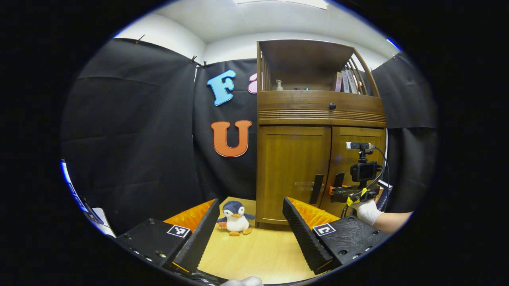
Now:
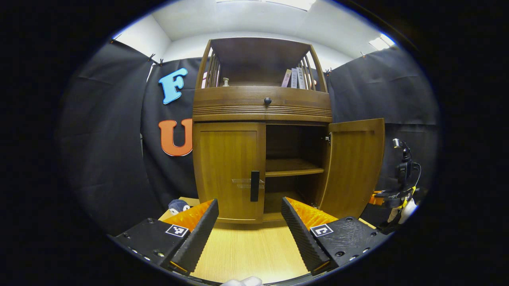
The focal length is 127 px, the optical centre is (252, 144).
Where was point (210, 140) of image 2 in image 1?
[277, 144]
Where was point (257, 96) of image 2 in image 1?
[322, 101]
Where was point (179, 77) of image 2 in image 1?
[228, 79]
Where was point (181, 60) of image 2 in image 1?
[226, 62]
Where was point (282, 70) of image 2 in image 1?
[332, 73]
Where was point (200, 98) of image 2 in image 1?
[265, 101]
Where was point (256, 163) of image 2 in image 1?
[320, 166]
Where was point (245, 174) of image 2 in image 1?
[309, 177]
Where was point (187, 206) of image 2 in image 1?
[242, 208]
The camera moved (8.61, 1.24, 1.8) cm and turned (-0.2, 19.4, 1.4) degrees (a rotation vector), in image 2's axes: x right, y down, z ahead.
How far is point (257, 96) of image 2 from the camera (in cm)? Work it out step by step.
Same point in image 1: (322, 101)
Lens distortion: too large to triangulate
Estimated depth ≈ 44.2 cm
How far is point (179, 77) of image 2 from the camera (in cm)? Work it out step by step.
Same point in image 1: (228, 79)
Lens distortion: too large to triangulate
Estimated depth ≈ 76.5 cm
